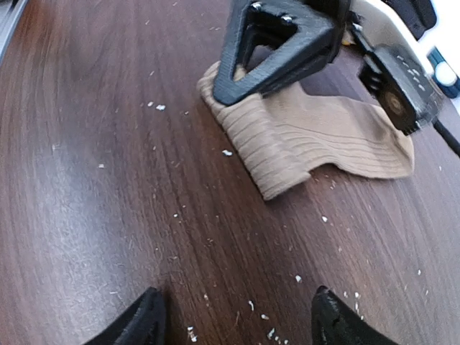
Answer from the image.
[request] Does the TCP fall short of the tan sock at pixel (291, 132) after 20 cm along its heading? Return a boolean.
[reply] false
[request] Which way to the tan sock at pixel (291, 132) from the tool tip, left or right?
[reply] right
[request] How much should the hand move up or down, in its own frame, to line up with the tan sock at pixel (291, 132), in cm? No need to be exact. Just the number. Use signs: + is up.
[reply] +5
